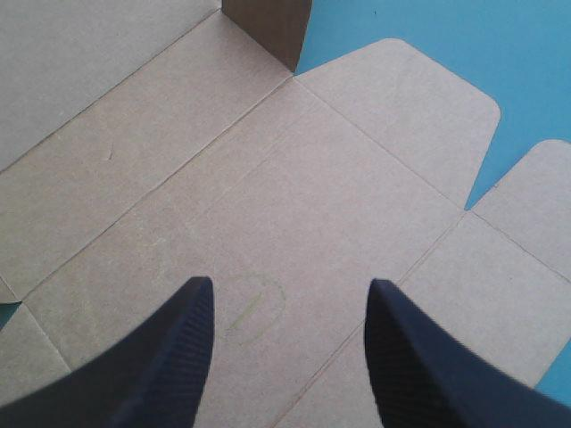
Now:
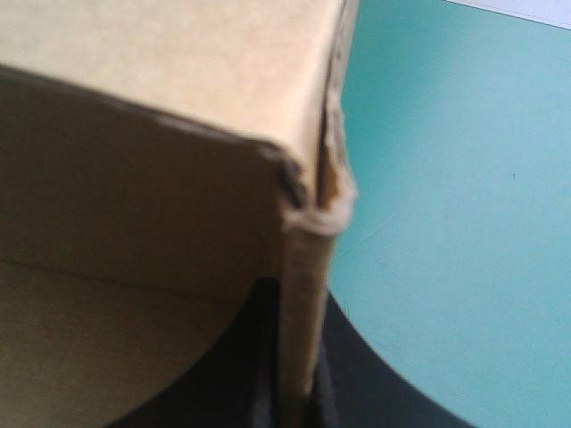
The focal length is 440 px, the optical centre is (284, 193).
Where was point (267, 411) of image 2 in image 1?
on the gripper
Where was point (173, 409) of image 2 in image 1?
on the gripper
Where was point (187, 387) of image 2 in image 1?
on the gripper
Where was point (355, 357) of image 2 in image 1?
on the gripper
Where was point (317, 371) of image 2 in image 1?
on the gripper
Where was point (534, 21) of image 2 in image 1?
out of view
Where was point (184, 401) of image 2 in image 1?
on the gripper
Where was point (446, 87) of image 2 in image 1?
out of view
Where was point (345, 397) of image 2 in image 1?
on the gripper
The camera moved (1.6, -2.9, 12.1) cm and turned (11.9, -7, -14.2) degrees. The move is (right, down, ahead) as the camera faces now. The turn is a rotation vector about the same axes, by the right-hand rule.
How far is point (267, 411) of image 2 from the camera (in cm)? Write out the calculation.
Same point in image 1: it moves with the camera, so can't triangulate
Estimated depth ≈ 6.5 cm
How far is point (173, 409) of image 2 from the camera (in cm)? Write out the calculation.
Same point in image 1: it moves with the camera, so can't triangulate
Estimated depth ≈ 6.3 cm
